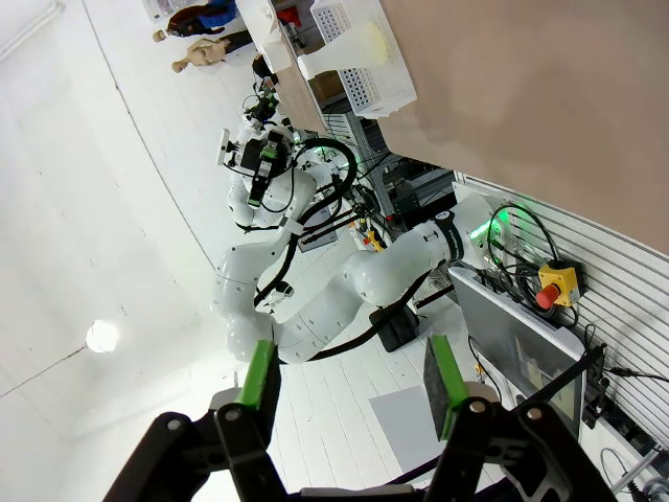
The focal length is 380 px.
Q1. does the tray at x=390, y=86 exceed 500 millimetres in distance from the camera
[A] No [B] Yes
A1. [B]

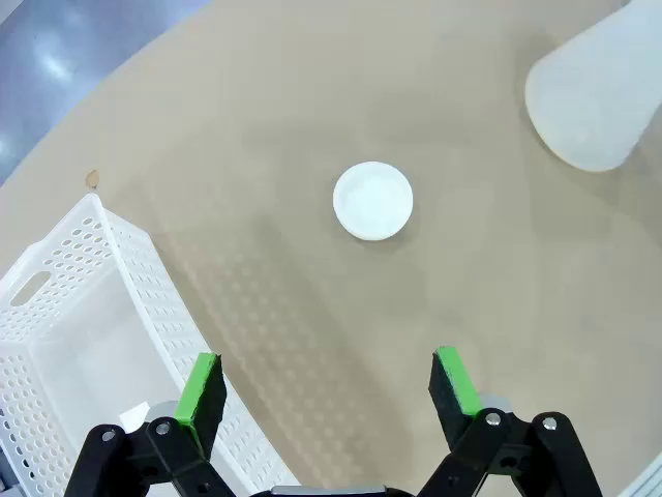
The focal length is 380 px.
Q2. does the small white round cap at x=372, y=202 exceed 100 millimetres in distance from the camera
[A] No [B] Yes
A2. [B]

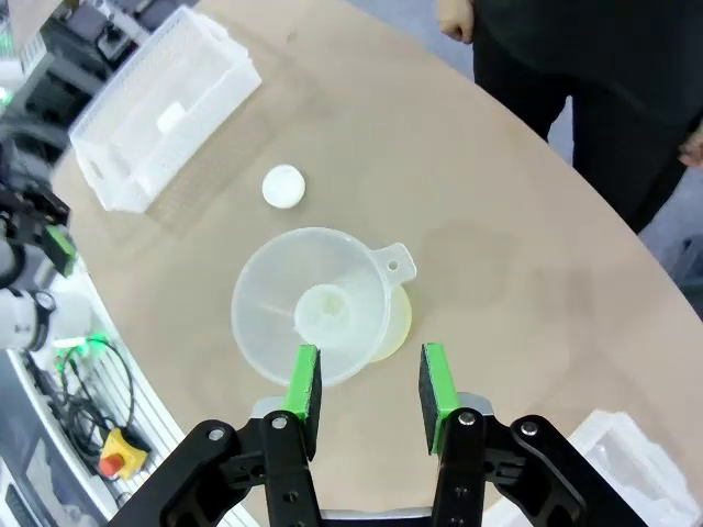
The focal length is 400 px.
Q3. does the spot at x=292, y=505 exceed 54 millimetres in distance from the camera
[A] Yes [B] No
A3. [A]

